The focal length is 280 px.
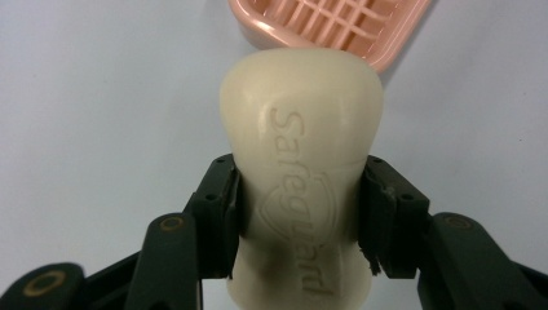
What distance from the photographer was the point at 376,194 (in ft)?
0.262

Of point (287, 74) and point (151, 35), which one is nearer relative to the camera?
point (287, 74)

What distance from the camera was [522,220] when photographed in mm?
159

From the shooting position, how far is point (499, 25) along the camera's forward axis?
0.481 ft

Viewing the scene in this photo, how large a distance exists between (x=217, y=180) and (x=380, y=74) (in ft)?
0.385

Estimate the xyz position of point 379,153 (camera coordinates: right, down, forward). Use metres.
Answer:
(0.061, -0.001, 0.161)

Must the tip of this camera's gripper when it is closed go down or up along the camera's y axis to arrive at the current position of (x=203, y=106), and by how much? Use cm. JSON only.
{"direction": "up", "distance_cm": 3.7}

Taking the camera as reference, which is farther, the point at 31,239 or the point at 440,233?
the point at 31,239

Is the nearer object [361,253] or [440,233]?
[440,233]

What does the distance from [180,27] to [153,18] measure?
1.7 centimetres

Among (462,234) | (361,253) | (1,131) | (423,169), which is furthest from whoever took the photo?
(1,131)

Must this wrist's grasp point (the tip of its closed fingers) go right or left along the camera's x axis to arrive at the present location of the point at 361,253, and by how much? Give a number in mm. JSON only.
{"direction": "right", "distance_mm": 19}

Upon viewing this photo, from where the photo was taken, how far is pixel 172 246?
6.1cm

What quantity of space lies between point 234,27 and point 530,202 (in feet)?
0.640

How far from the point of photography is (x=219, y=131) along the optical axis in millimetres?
170

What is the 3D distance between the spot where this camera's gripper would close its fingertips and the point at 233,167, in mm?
31

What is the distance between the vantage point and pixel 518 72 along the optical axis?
0.149m

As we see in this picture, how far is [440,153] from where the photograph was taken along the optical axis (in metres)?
0.158

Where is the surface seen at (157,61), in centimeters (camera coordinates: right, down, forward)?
(-7.0, -5.6, 16.7)

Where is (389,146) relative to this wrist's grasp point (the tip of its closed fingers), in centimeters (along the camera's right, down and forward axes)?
(5.7, -1.2, 4.7)

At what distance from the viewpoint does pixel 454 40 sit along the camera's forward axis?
149 millimetres

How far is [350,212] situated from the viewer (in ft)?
0.286

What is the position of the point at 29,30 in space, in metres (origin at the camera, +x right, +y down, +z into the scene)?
(-0.152, -0.077, 0.173)

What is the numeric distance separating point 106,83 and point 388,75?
16.8 cm

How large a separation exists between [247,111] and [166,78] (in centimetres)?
11.1

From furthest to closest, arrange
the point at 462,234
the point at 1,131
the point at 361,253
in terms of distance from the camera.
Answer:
the point at 1,131, the point at 361,253, the point at 462,234

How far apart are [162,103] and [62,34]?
7.5 cm
